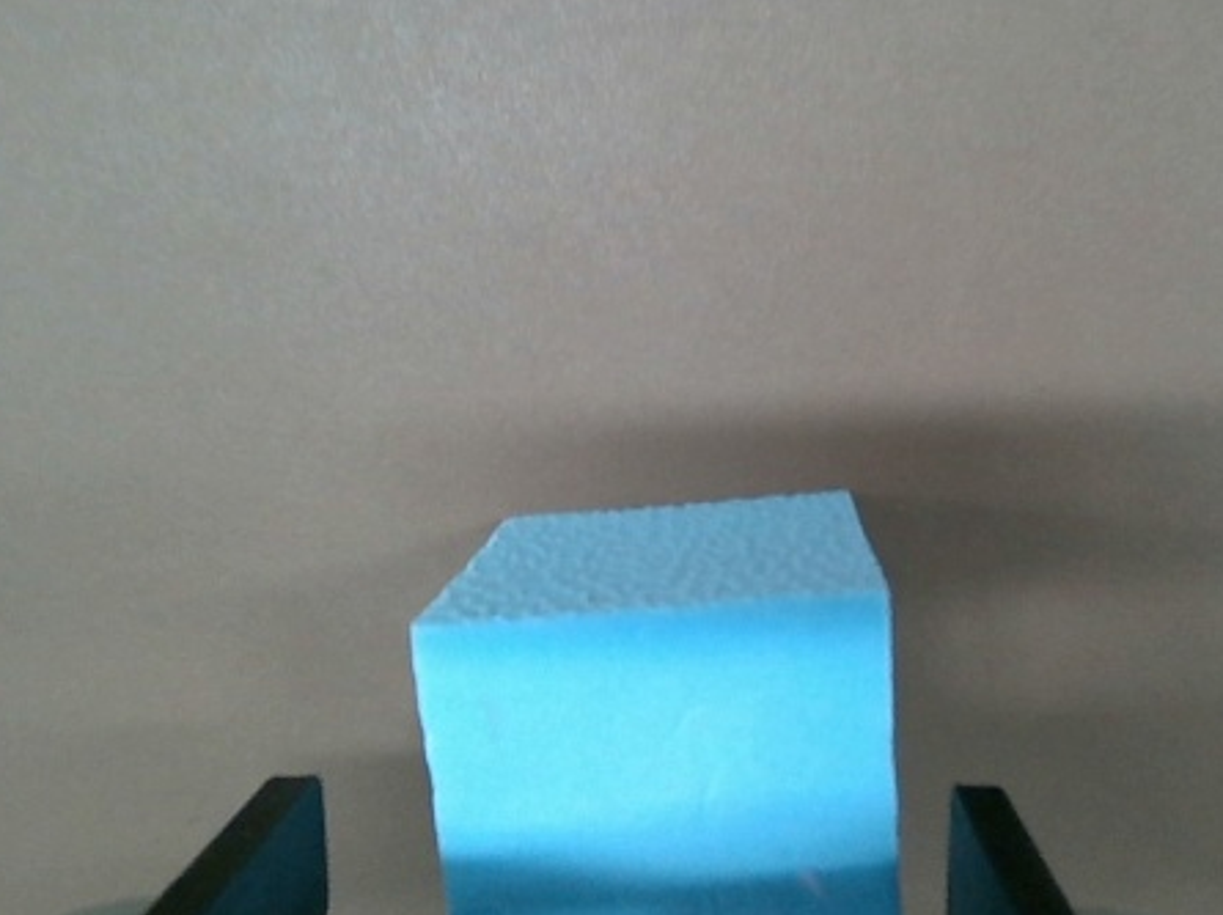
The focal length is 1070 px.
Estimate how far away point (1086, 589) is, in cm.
18.1
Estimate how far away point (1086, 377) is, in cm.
17.6
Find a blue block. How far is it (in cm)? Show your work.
Position in the image: (658, 682)
Opposite edges: (435, 798), (891, 772)
Apparent size = √((891 − 435)² + (798 − 772)²) = 457 px
Physical size ≈ 5.5 cm
Distance from the camera = focal length × physical size / apparent size = 1070 × 5.5 / 457 = 12.9 cm
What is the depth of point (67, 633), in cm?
18.5
